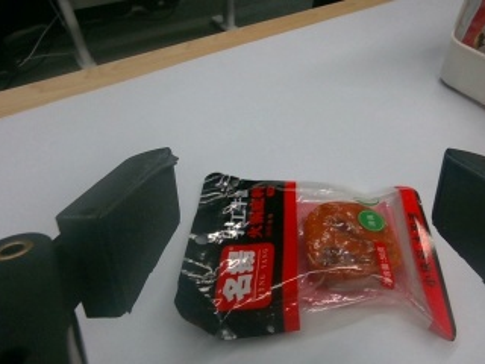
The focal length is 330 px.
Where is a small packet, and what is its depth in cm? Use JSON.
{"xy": [300, 247], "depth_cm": 19.6}
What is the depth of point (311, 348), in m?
0.173
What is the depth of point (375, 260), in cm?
18.7
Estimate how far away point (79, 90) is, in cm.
33.5
